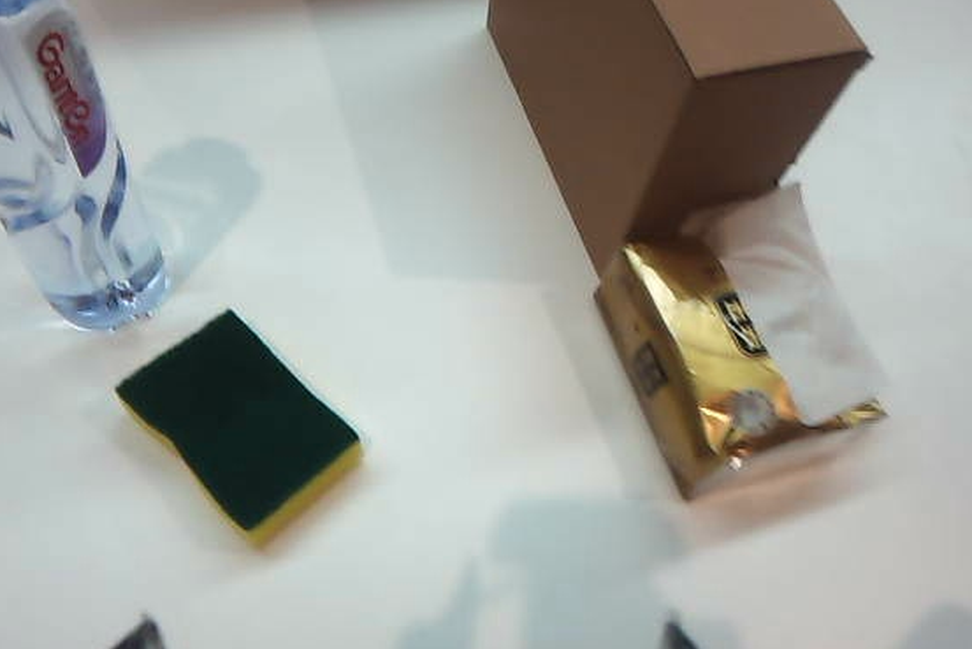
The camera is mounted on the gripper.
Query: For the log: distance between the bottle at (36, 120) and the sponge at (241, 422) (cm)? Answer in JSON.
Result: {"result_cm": 16.1}
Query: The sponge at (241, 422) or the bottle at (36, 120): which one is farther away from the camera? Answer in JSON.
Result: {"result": "sponge"}
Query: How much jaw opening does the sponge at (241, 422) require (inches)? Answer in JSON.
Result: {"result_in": 2.6}
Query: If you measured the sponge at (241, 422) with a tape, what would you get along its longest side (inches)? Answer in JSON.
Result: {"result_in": 4.1}
